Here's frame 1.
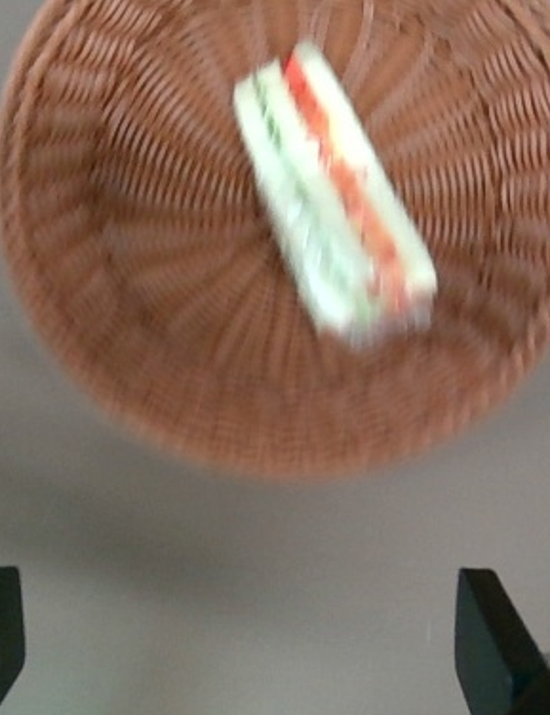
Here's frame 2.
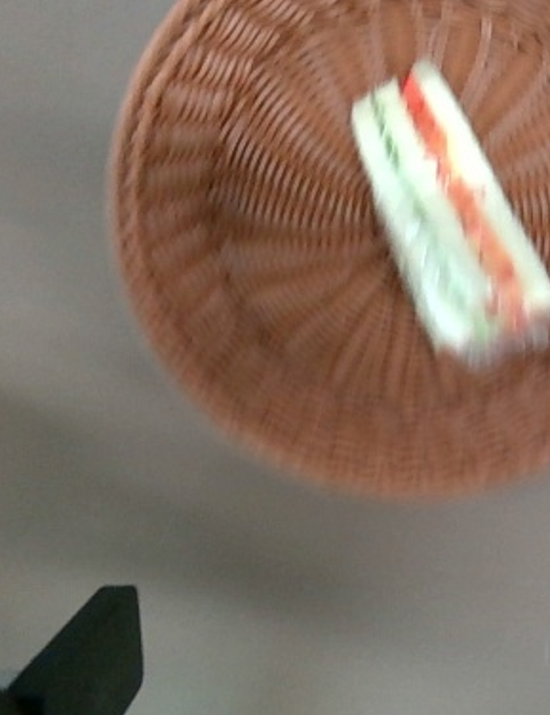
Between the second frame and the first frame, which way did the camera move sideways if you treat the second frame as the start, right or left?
right
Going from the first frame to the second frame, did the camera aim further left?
yes
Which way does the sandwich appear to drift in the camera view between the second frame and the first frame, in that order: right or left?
left
